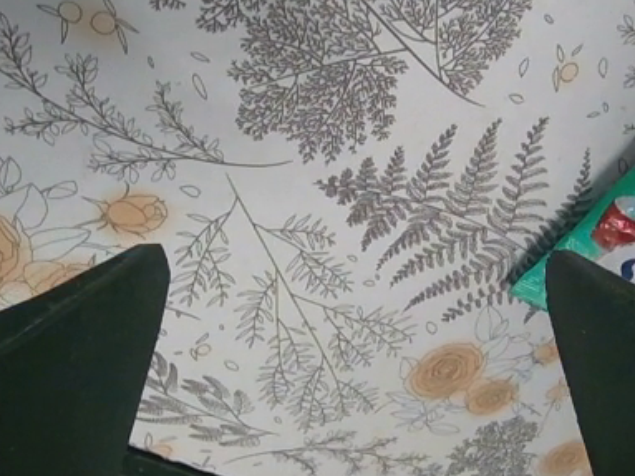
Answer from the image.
5.2 inches — is the point at (390, 387) closer than that to the camera?
No
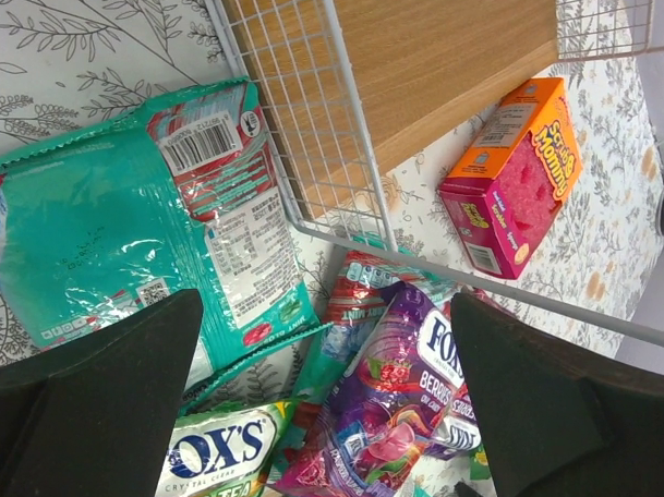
67 inches — is the point at (631, 341) closer than that to the camera?
Yes
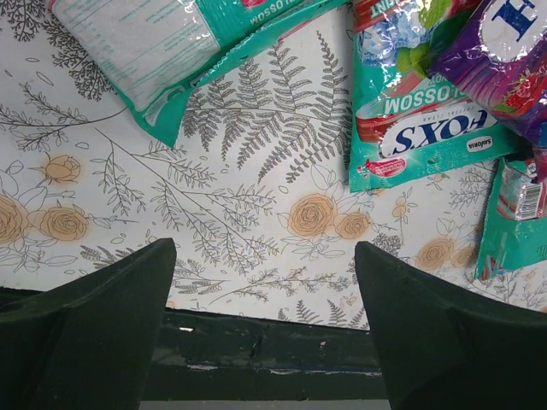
2.1 inches — is the point at (43, 306) closer than that to the camera?
No
